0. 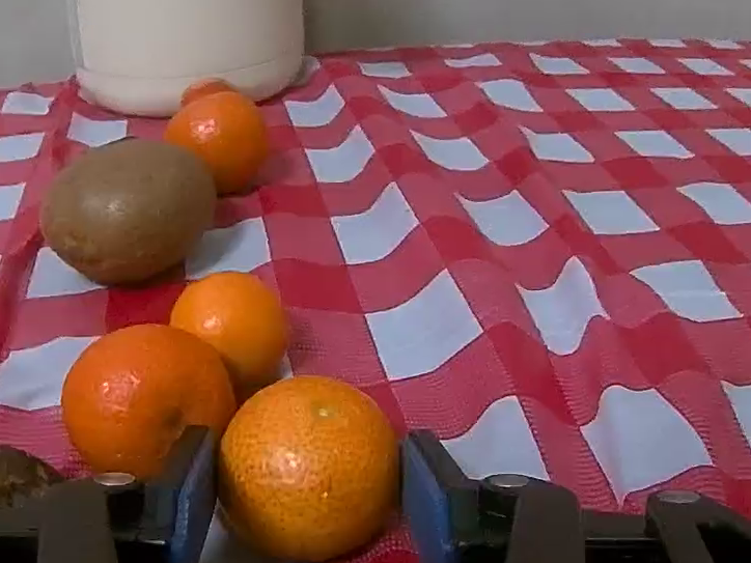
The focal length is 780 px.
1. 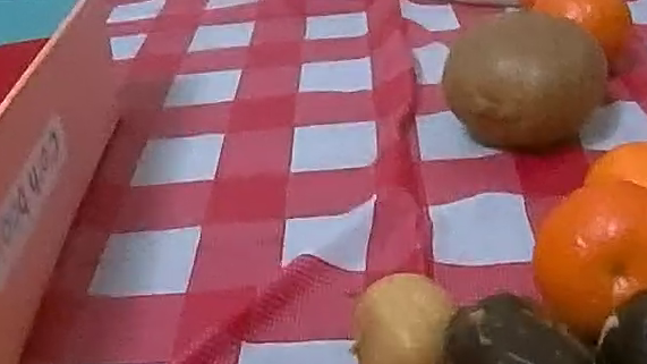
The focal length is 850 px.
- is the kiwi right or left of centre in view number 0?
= left
